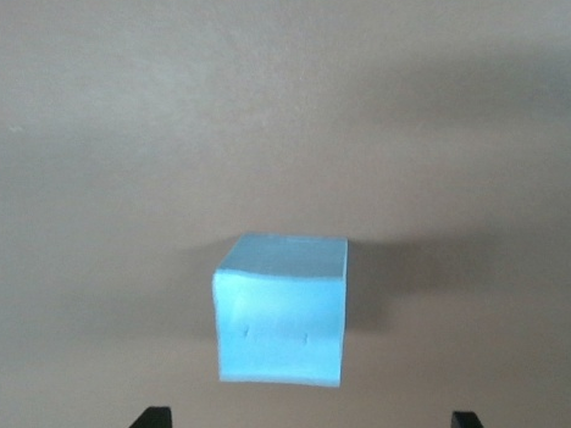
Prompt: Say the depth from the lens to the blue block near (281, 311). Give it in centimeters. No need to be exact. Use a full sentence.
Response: The range from the camera to the blue block near (281, 311) is 22 centimeters.

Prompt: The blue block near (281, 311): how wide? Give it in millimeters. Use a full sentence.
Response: The blue block near (281, 311) is approximately 60 millimeters in width.

